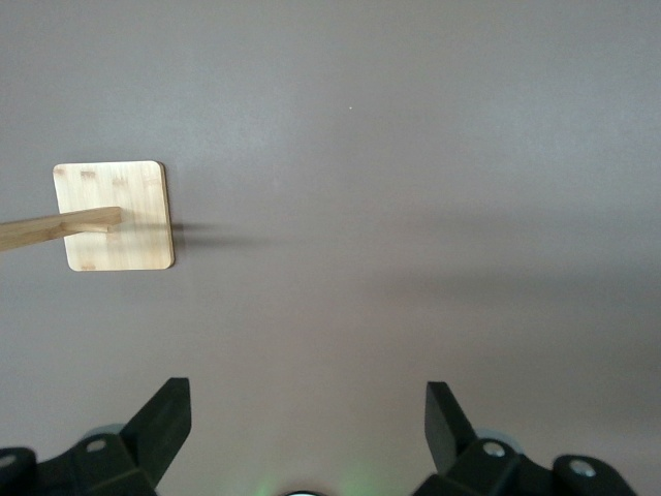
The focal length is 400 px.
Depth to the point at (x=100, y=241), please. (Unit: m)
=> 0.596
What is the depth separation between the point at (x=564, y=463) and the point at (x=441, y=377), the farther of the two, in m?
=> 0.543
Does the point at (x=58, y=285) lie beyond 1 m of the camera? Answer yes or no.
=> no
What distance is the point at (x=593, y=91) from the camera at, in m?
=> 0.548
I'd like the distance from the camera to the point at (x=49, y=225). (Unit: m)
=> 0.436
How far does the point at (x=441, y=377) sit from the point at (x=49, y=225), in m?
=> 0.574
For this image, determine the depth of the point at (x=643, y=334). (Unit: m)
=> 0.618
